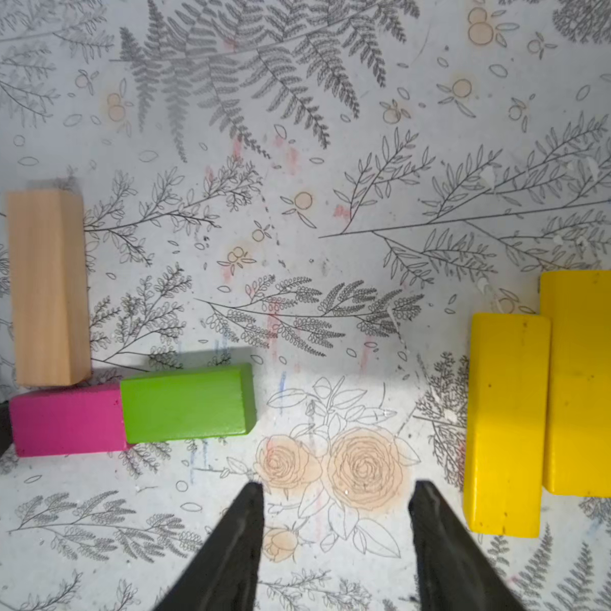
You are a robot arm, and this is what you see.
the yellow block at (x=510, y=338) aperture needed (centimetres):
3.2
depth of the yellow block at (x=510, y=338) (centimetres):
14.8
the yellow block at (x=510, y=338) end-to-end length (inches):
3.6
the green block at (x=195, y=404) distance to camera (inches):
6.4
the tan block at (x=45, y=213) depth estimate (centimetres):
16.7
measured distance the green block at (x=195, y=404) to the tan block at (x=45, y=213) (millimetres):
114
